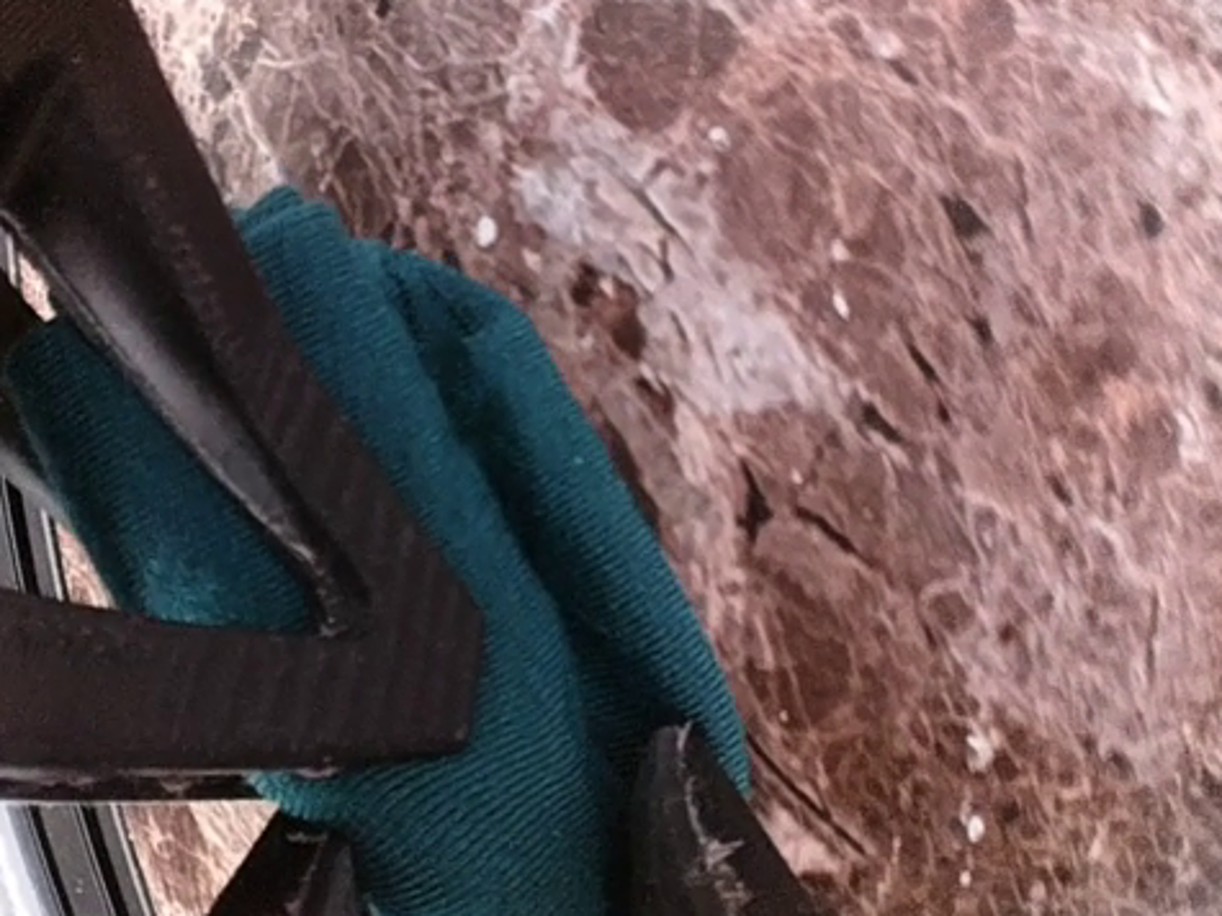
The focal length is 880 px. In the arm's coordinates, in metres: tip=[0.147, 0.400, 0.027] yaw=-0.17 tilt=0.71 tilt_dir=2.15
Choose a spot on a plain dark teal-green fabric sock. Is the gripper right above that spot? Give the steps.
Plain dark teal-green fabric sock: at (492, 845)
Going straight down, the gripper lands at: (515, 782)
Gap right in the image ≈ 0.003 m
Gap up in the image ≈ -0.001 m
Image right, in the arm's axes = (cos(yaw), sin(yaw)) = (cos(-0.17), sin(-0.17)) = (0.986, -0.169)
Image up, in the arm's axes = (-sin(yaw), cos(yaw)) = (0.169, 0.986)
Move = gap right × image right + gap up × image up = 0.003 × (0.986, -0.169) + (-0.001) × (0.169, 0.986) = (0.003, -0.001) m
Goal = tip + move = (0.147, 0.400) + (0.003, -0.001) = (0.150, 0.399) m
Length of the move = √(0.003² + (-0.001)²) = 0.003 m
Lined up (within 0.02 m)? 0.003 < 0.02, so yes
